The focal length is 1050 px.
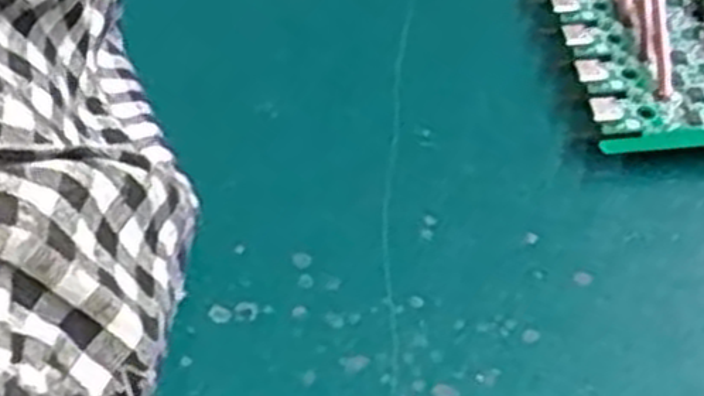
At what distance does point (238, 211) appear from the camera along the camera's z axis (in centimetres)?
26.3

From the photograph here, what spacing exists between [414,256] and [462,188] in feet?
0.084

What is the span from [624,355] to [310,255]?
0.077 metres

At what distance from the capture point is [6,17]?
221mm

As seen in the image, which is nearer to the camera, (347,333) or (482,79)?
(347,333)

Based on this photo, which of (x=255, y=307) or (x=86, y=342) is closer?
(x=86, y=342)

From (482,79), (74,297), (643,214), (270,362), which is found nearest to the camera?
(74,297)

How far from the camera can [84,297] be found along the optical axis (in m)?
0.183

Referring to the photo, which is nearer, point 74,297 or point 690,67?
point 74,297

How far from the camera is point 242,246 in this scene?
25.4 cm

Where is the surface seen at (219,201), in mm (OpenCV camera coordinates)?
(-33, 1, 267)

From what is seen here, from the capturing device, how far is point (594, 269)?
24.7 cm

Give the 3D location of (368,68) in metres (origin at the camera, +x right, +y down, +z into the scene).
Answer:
(0.005, -0.038, 0.307)

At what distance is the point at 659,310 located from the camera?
23.7cm

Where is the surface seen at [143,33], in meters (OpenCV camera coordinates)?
(-0.063, -0.050, 0.320)

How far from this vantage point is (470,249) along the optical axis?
25.4 centimetres

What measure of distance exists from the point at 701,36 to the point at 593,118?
0.161 feet

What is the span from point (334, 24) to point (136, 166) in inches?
5.15

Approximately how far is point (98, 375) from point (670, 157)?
6.12 inches

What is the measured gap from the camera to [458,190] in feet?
0.880

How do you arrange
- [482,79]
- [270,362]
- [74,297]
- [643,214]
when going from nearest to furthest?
1. [74,297]
2. [270,362]
3. [643,214]
4. [482,79]

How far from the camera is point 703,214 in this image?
0.842 feet

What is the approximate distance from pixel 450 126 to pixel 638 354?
0.085 metres
